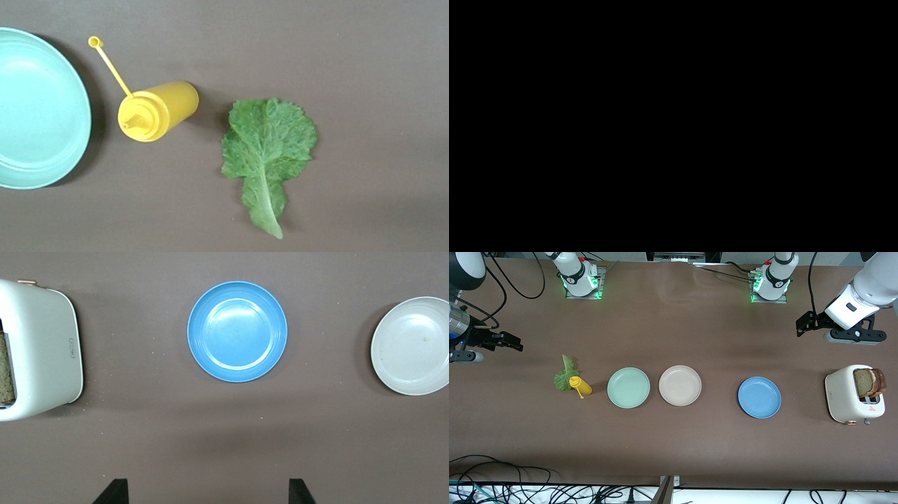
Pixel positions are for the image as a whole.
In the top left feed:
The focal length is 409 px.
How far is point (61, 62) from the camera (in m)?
0.487
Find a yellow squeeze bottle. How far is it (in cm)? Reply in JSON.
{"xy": [157, 111], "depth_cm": 36.5}
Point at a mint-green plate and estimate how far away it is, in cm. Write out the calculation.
Position in the image: (8, 107)
Edge pixels: (13, 28), (13, 189)
Apparent size = 189 - 28 = 161 px
Physical size ~ 19.8 cm
Depth = focal length * physical size / apparent size = 409 * 19.8 / 161 = 50.3 cm
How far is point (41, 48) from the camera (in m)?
0.484
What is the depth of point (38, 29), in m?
0.496
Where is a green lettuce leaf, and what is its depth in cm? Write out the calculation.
Position in the image: (266, 152)
Edge pixels: (244, 206), (282, 101)
Apparent size = sqrt((282 - 244)**2 + (206 - 101)**2) = 112 px
Physical size ~ 13.9 cm
Depth = focal length * physical size / apparent size = 409 * 13.9 / 112 = 50.8 cm
